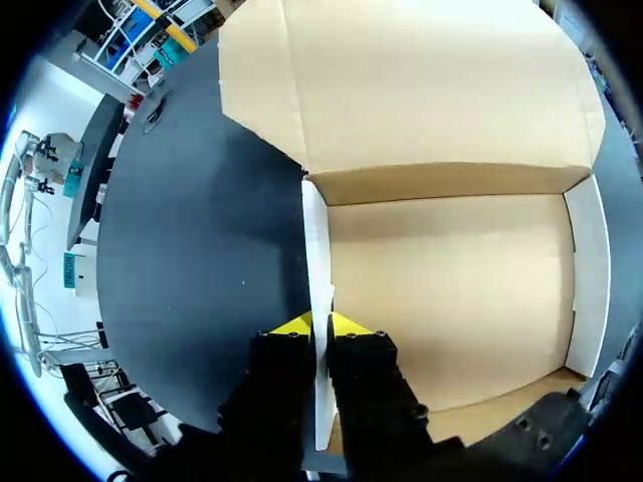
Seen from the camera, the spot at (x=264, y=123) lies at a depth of 79 millimetres.
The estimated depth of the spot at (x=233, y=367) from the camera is 125 millimetres.
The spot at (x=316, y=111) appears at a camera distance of 75 millimetres.
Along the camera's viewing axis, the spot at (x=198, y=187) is 162 millimetres out.
